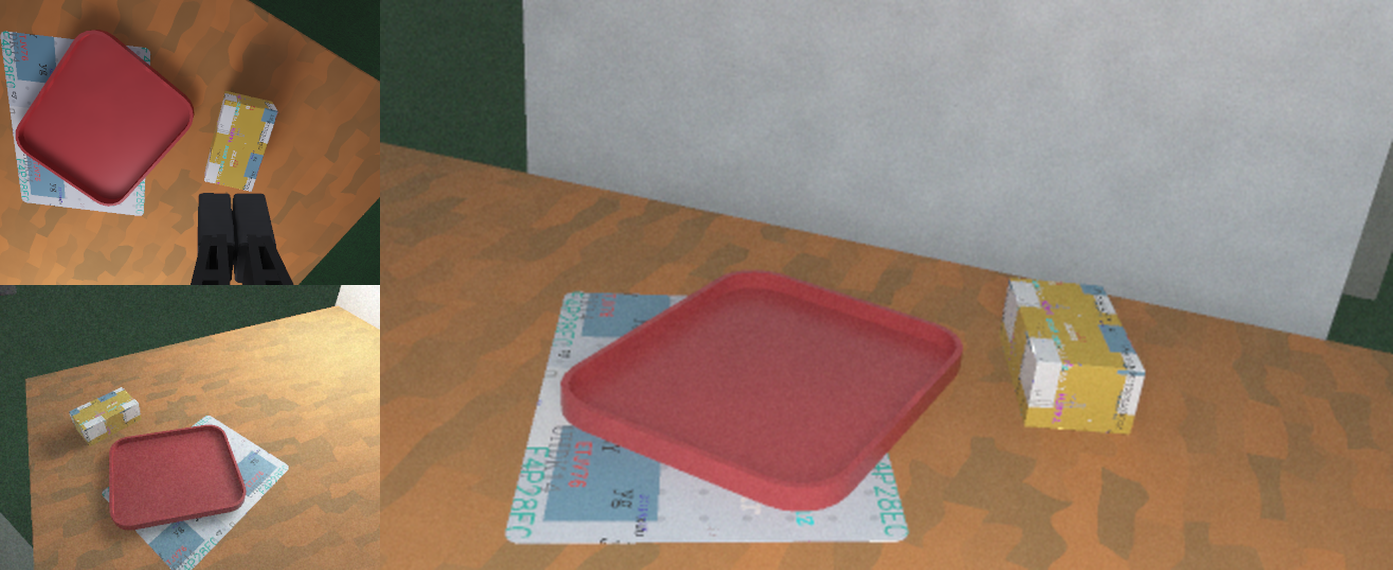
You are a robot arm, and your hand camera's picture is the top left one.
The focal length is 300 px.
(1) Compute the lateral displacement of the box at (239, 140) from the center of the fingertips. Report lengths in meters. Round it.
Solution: Estimate: 0.04 m to the right.
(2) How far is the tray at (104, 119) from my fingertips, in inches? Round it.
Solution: Around 14 in to the tray at (104, 119).
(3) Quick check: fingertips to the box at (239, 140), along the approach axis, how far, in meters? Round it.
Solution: Approx. 0.24 m.
